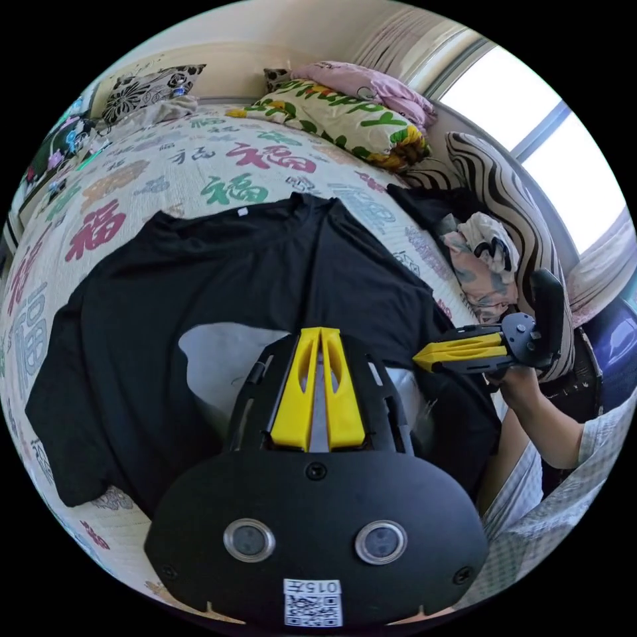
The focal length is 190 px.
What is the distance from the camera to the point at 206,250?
0.165 m

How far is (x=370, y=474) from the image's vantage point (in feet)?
0.142

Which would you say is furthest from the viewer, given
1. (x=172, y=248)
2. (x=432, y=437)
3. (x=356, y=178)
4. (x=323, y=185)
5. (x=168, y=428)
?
(x=356, y=178)

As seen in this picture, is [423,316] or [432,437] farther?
[423,316]

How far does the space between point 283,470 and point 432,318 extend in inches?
11.31

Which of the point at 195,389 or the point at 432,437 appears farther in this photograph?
the point at 432,437

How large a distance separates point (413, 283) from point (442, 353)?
0.128 metres

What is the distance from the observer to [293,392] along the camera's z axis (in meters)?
0.078

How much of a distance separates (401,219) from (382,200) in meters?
0.077

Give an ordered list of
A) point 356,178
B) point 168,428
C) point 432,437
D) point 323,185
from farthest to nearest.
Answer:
point 356,178 > point 323,185 > point 432,437 > point 168,428

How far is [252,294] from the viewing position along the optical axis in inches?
6.76

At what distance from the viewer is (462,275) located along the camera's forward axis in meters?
0.389

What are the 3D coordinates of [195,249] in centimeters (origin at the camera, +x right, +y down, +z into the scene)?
(-13.5, -8.1, 16.1)

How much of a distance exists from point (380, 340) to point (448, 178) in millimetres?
854

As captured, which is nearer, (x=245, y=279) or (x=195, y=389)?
(x=195, y=389)

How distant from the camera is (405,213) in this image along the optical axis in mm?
424

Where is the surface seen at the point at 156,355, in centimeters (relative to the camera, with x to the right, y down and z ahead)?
(-14.2, 2.6, 12.0)

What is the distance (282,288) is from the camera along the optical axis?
18.6 centimetres

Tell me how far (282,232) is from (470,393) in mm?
386

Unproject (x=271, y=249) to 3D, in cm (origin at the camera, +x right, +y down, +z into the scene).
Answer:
(-5.8, -8.5, 19.6)

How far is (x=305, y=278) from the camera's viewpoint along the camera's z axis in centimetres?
20.1

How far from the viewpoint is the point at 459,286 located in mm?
395

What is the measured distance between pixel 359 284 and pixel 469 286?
36.6 centimetres
